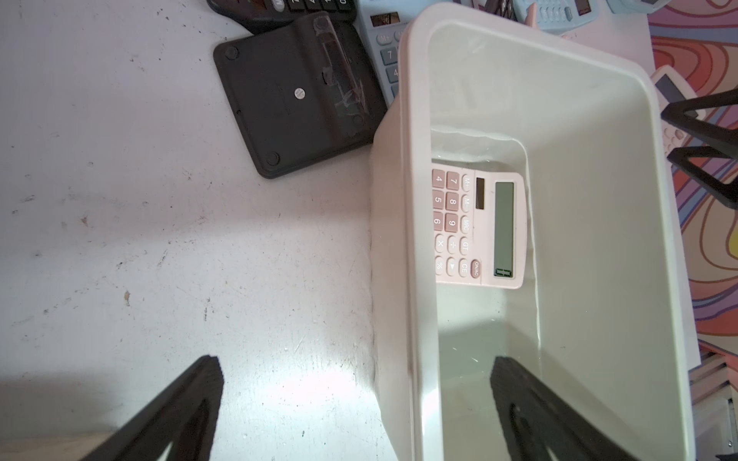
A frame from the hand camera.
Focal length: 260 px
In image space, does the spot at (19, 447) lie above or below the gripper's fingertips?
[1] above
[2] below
2
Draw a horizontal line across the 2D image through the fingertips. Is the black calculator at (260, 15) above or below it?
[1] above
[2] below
1
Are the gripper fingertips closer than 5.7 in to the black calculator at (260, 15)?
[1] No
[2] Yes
1
